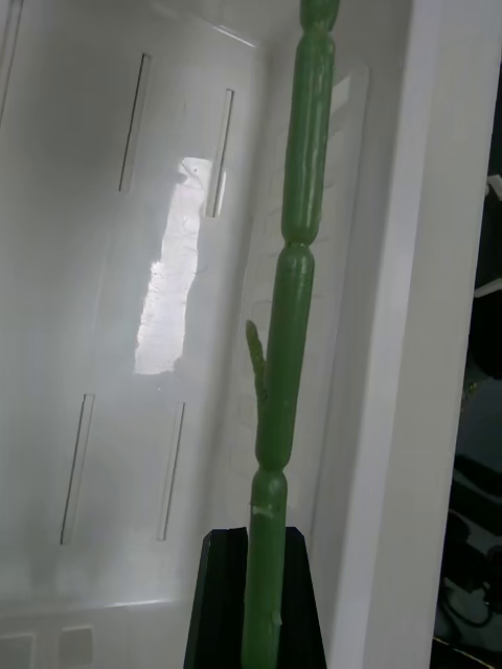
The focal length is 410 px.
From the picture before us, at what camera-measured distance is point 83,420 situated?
0.200 metres

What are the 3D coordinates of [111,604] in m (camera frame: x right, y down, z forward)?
(-0.067, 0.135, 0.204)

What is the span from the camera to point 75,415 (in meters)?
0.199

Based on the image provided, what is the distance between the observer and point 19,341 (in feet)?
0.622

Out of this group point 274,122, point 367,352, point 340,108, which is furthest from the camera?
point 274,122

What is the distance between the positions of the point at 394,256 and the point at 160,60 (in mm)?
166

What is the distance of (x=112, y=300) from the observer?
206 mm

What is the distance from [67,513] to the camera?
0.646 feet

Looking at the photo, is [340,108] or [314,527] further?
[340,108]

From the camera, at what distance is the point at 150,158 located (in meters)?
0.213

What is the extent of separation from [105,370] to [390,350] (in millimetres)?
135

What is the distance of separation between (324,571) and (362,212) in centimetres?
13.4

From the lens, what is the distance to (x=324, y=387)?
0.528 feet

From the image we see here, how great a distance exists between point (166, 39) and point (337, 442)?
0.721 ft

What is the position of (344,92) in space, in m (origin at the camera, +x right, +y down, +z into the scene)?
(0.043, -0.105, 0.176)

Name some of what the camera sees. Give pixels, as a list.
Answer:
- red flower (294,304)

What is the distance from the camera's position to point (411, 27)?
15.2 centimetres

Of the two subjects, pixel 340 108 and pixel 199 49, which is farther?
pixel 199 49
